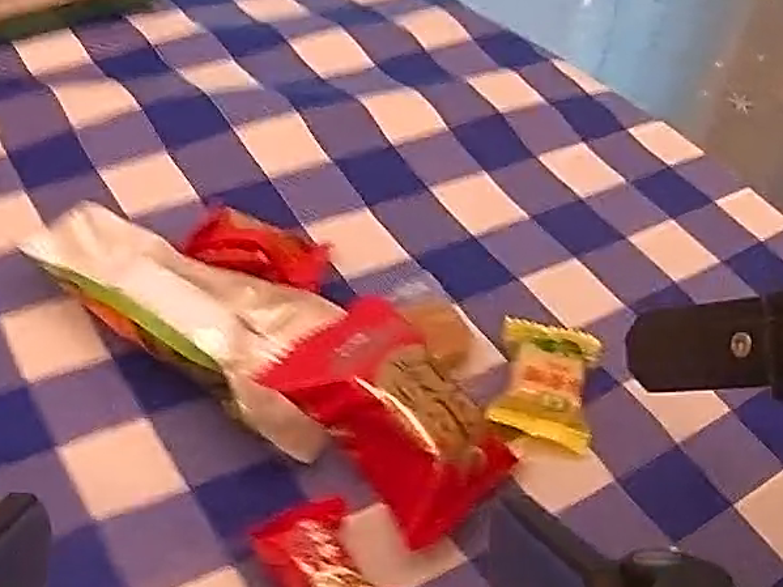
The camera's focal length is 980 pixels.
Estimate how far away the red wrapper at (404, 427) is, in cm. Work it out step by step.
Actual size ≈ 6.2 cm
Edges: (317, 332), (473, 503)
Size in the image = √((473 - 317)² + (503 - 332)²) = 231 px
Distance from the camera = focal length · actual size / size in the image = 980 · 6.2 / 231 = 26.3 cm
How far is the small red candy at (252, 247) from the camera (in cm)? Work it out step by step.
Actual size ≈ 4.5 cm
Edges: (193, 227), (326, 272)
Size in the image = √((326 - 193)² + (272 - 227)²) = 140 px
Distance from the camera = focal length · actual size / size in the image = 980 · 4.5 / 140 = 31.5 cm
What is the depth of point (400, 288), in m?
0.318
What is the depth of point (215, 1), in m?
0.465
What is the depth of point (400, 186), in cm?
36.6
